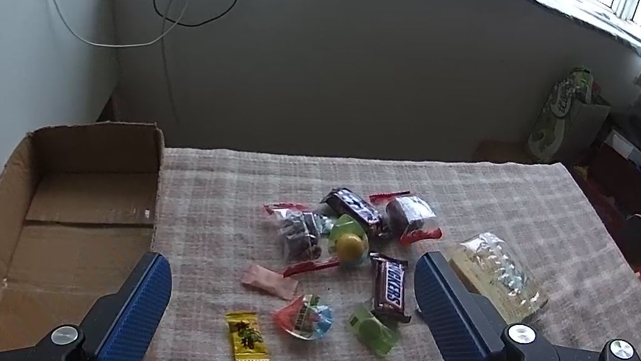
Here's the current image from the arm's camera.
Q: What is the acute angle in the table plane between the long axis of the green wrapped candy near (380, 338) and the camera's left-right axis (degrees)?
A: Approx. 47 deg.
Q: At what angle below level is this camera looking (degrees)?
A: Approx. 42 deg.
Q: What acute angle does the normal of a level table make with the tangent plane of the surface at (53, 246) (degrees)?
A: Approx. 89 deg.
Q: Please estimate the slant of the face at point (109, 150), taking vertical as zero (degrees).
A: Approx. 10 deg.
